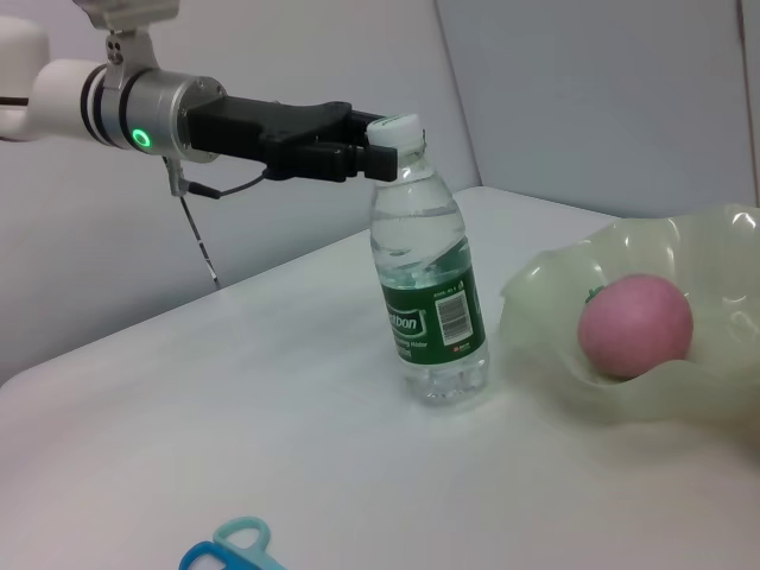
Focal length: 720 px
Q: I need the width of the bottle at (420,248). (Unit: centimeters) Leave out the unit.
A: 6.1
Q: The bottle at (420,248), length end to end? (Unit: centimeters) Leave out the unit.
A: 18.9
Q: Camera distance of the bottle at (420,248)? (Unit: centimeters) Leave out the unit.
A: 43.9
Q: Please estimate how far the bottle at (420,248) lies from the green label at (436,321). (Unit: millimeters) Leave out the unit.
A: 48
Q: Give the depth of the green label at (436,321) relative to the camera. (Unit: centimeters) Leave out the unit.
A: 45.1
